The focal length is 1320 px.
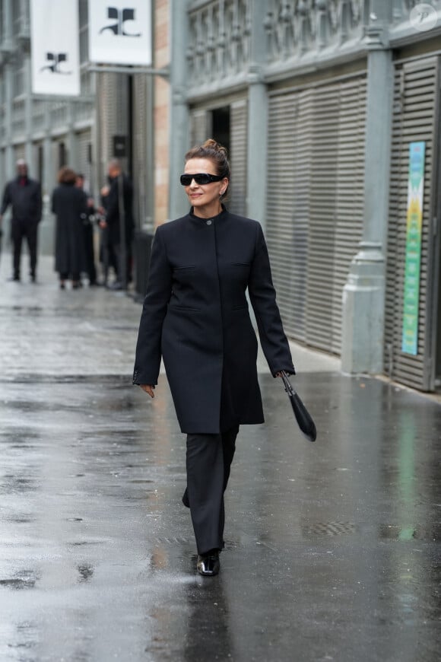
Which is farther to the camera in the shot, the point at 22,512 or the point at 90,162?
the point at 90,162

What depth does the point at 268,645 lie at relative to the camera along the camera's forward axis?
4.81 metres

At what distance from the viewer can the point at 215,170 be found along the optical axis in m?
5.74

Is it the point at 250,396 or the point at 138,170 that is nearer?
the point at 250,396

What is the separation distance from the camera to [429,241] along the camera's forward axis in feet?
36.0

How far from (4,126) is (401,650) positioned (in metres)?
40.0

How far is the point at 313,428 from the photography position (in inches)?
222

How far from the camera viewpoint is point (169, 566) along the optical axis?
19.1ft

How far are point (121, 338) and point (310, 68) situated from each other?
362 centimetres

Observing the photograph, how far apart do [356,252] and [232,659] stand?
8.32 meters

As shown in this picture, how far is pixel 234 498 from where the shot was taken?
720 cm

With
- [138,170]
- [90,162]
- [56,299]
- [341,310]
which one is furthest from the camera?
[90,162]

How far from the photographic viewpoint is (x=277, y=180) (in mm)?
15500

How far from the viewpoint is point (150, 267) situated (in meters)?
5.89

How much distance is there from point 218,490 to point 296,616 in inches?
32.0

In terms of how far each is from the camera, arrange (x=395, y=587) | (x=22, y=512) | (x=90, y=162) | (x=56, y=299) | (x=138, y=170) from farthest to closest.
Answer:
1. (x=90, y=162)
2. (x=138, y=170)
3. (x=56, y=299)
4. (x=22, y=512)
5. (x=395, y=587)

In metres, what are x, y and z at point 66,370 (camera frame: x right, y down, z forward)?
(-1.43, 0.37, 12.23)

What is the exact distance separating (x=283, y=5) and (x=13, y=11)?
1103 inches

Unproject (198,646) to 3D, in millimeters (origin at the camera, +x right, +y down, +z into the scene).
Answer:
(-79, 1147, 4809)

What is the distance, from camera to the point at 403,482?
7.66m

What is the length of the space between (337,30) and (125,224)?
347 inches

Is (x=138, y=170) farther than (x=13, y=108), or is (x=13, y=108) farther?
(x=13, y=108)

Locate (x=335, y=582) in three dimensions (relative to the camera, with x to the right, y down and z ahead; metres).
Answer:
(0.49, 1.07, 5.62)
